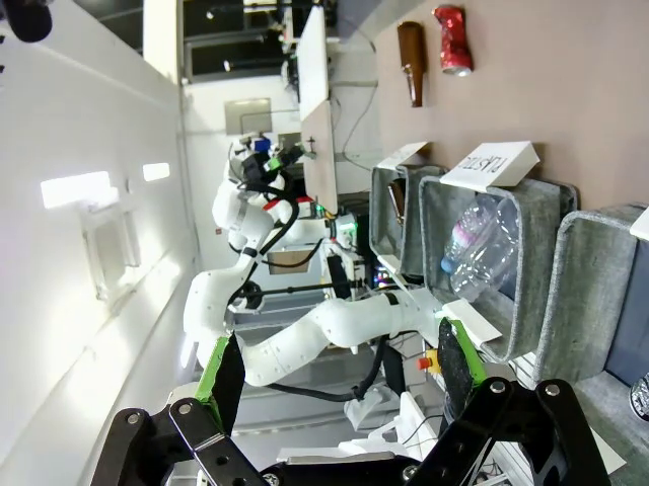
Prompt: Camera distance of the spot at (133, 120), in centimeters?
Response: 323.9 cm

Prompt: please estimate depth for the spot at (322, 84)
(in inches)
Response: 74.1 in

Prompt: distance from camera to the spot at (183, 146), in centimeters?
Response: 498.3 cm

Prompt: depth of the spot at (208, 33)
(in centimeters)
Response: 474.0 cm

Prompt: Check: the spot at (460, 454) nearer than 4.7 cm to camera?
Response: nope

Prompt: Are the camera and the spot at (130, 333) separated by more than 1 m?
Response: yep

